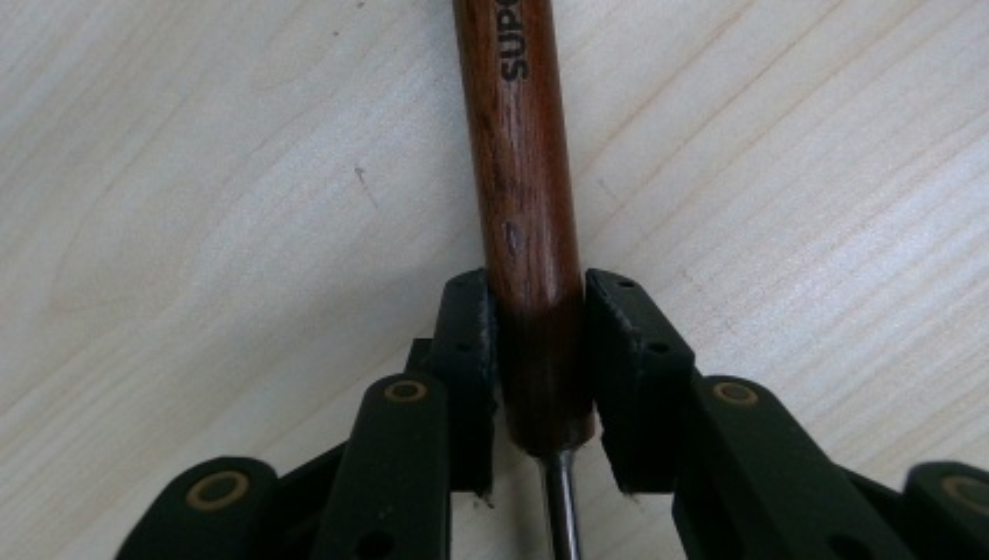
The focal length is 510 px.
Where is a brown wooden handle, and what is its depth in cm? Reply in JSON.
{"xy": [507, 38], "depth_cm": 7.6}
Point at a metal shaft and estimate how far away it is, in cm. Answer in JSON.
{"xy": [558, 460], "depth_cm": 8.5}
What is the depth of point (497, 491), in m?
0.112
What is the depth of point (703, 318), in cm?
10.6
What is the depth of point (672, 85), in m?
0.101
